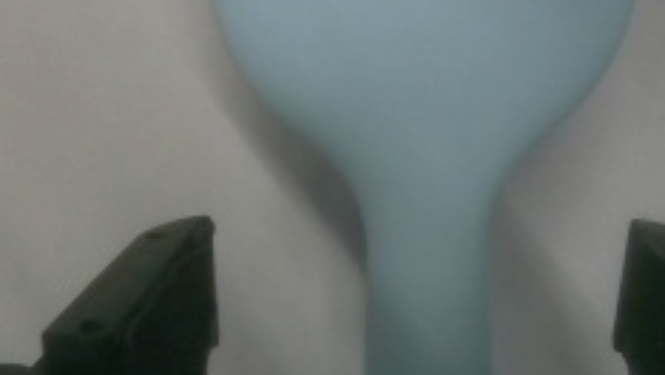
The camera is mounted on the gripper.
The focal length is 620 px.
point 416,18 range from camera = 8.0cm
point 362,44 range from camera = 8.2cm
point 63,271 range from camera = 14.0cm
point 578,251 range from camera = 13.0cm
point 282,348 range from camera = 13.4cm
